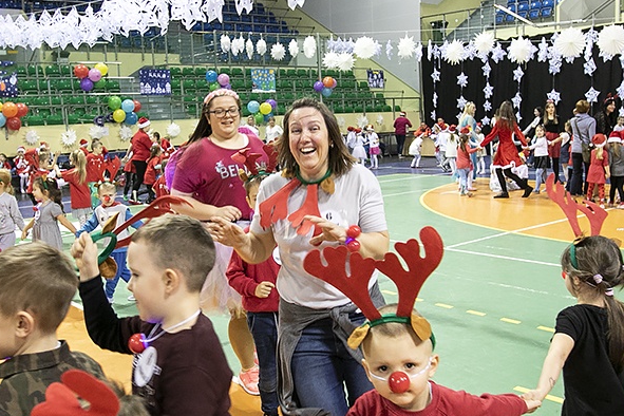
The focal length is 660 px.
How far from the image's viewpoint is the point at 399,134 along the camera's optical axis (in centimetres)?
2260

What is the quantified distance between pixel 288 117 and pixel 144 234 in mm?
975

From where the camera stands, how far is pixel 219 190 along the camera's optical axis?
4.06 metres

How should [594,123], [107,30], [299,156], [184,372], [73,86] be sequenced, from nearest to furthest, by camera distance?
[184,372] < [299,156] < [594,123] < [107,30] < [73,86]

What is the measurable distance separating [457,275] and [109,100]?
43.3ft

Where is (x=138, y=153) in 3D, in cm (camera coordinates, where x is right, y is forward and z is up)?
(-363, 1374, 114)

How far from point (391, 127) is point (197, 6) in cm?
1242

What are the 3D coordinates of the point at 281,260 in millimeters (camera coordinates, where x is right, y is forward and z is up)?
(-129, 2759, -219)

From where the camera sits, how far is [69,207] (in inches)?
534

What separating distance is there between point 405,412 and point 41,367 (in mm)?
1028

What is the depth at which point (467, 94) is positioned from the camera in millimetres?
23115

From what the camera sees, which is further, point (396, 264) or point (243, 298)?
point (243, 298)

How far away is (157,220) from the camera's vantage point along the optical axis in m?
2.12

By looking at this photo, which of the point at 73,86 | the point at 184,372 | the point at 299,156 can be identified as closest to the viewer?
the point at 184,372

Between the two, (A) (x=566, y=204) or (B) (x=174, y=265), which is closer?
(B) (x=174, y=265)

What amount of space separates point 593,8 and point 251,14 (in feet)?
40.7

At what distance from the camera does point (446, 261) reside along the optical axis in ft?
25.6

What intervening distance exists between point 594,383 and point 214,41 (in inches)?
767

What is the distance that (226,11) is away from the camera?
25.6 m

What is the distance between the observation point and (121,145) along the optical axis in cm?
1831

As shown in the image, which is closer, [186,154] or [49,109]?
[186,154]

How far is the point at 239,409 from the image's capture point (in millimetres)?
4241

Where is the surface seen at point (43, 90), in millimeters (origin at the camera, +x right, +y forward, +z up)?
(-7364, 17974, 3230)
